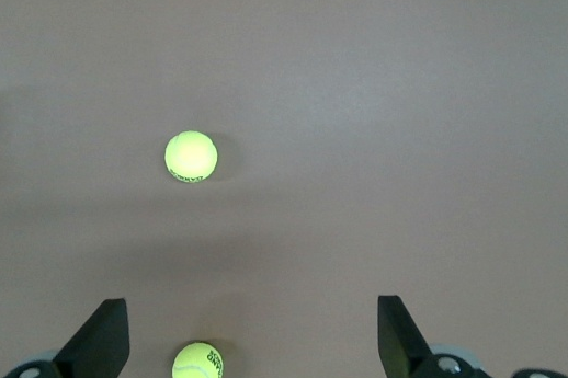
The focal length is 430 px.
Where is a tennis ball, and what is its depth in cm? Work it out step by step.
Location: (196, 373)
Endpoints: (172, 370), (223, 370)
Size in pixels = 223 − 172 = 51 px
True size ≈ 6.5 cm
Depth = focal length × true size ÷ size in pixels = 430 × 6.5 ÷ 51 = 54.8 cm
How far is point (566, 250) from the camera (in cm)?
60.4
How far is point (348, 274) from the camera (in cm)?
60.0
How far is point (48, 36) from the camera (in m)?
0.58
